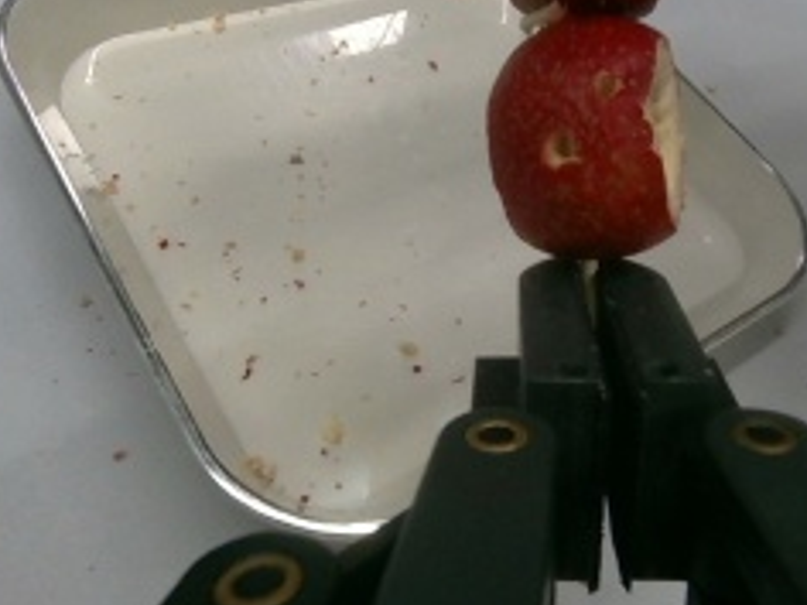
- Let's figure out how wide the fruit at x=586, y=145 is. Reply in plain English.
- The fruit at x=586, y=145 is roughly 0.024 m across.
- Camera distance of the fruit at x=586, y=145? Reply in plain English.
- From the lens, the fruit at x=586, y=145 is about 0.088 m away.
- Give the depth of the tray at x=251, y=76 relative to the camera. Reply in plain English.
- The tray at x=251, y=76 has a depth from the camera of 0.184 m.
